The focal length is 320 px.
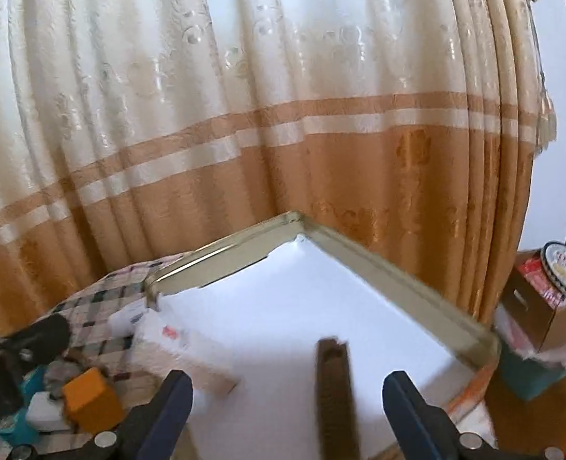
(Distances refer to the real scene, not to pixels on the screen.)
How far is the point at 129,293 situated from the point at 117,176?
0.626ft

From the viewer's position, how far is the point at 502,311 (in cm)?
71.7

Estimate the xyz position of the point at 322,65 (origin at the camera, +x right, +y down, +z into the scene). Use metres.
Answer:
(0.067, -0.293, 0.503)

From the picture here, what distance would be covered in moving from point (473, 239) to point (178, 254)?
21.91 inches

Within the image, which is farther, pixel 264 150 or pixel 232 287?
pixel 264 150

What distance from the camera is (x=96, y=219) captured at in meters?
0.480

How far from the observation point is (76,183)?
455mm

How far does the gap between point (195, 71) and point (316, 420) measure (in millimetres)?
433

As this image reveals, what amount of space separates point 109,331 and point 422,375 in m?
0.340

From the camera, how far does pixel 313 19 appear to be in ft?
1.532

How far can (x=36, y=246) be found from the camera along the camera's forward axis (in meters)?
0.497

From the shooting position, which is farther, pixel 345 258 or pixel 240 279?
pixel 240 279

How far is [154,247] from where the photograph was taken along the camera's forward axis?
49.7 centimetres

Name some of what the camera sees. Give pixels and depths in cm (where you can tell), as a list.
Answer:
- long box [184, 354]
- brown comb [337, 403]: 17.4 cm
- tray [412, 307]: 23.3 cm

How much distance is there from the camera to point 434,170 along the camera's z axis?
0.578m

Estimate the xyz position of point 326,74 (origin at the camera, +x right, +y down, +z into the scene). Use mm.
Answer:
(73, -277, 510)

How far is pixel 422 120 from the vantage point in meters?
0.567

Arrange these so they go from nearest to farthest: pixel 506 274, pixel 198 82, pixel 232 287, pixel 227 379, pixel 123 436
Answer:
pixel 123 436, pixel 227 379, pixel 232 287, pixel 198 82, pixel 506 274
